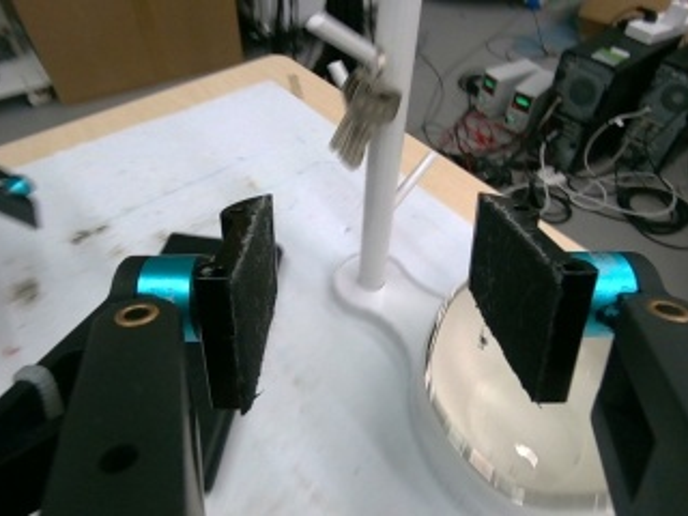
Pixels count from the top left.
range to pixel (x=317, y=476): 27.5 centimetres
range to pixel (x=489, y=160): 155.8 centimetres
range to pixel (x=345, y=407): 30.5 centimetres
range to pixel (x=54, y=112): 169.3 centimetres
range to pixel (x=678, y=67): 130.7 centimetres
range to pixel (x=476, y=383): 28.1 centimetres
